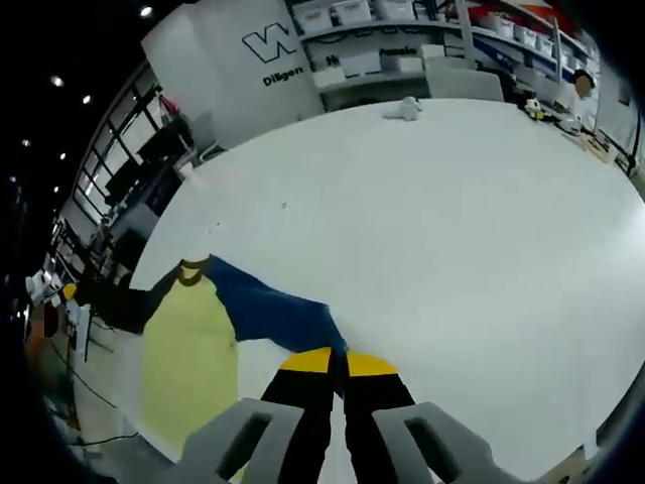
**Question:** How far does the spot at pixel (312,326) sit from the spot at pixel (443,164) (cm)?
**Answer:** 43.1

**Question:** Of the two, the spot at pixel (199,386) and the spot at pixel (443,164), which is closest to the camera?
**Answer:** spot at pixel (199,386)

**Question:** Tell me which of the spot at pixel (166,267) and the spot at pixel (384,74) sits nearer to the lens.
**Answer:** spot at pixel (166,267)

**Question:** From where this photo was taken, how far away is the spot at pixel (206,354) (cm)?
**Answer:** 29.7

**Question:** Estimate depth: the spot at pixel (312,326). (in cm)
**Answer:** 23.1

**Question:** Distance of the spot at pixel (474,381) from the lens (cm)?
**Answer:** 18.4

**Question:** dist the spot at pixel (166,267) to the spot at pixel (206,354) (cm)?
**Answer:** 35.2

